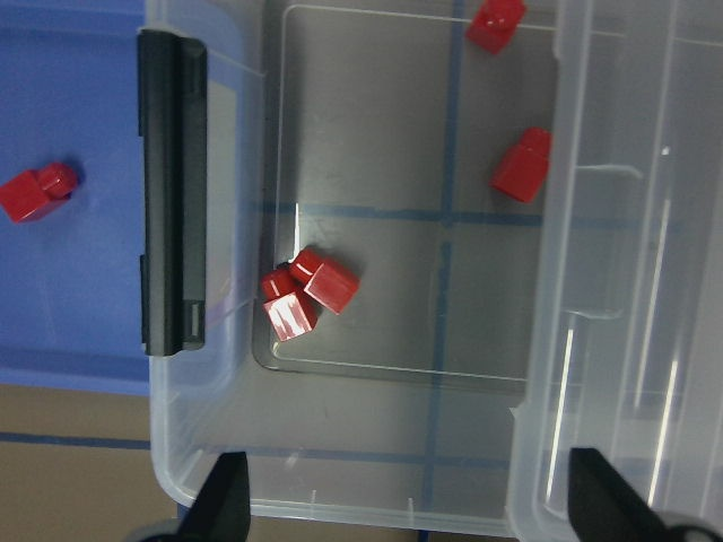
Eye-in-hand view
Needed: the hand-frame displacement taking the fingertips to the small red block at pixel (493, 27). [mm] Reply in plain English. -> Roughly 81 mm to the right, 212 mm up and 253 mm forward.
